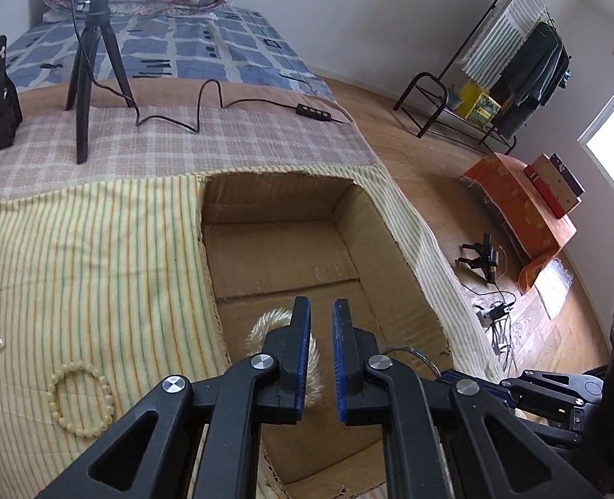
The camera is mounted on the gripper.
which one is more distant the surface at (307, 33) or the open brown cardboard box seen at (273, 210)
The surface at (307, 33).
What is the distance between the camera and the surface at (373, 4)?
119 centimeters.
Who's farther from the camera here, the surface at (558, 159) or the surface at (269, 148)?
The surface at (558, 159).
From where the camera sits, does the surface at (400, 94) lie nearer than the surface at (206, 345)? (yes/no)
No.
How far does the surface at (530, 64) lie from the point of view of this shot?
124 centimeters.
